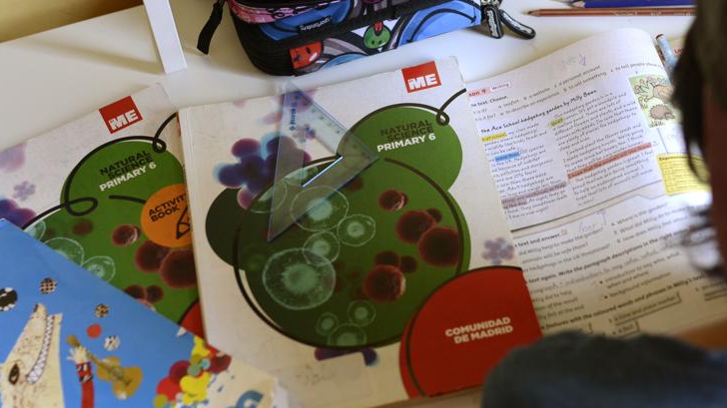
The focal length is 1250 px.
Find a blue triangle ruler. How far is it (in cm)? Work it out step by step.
Location: (292, 161)
Edges: (273, 239), (324, 108)
Size in pixels = sqrt((324 - 273)^2 + (239 - 108)^2) = 141 px
Physical size ≈ 10.2 cm
Distance from the camera = focal length * physical size / size in pixels = 1250 * 10.2 / 141 = 90.4 cm
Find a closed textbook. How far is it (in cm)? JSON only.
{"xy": [74, 203], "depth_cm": 89.1}
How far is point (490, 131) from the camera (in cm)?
92.2
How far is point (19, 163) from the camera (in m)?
0.91
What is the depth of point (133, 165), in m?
0.91
